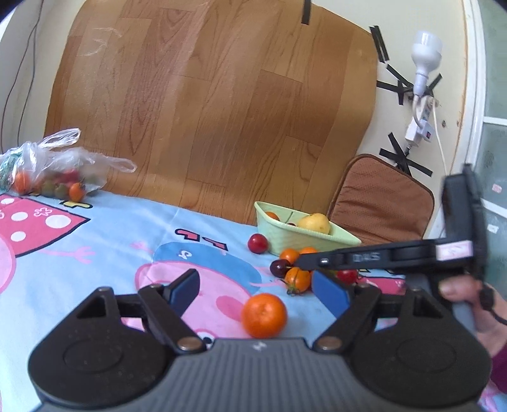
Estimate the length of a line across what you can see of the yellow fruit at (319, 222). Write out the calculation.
Physical span: about 5.8 cm
Opposite edges: (301, 218), (330, 225)
Span in pixels = sqrt((330 - 301)^2 + (225 - 218)^2) = 30 px
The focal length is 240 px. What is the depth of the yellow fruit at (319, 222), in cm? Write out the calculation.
Depth = focal length * physical span / span in pixels = 240 * 5.8 / 30 = 46.4 cm
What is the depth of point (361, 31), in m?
0.41
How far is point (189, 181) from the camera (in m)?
0.48
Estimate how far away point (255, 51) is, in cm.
39.2
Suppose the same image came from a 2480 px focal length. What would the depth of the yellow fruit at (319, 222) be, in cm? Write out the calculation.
Depth = focal length * physical span / span in pixels = 2480 * 5.8 / 30 = 479.5 cm
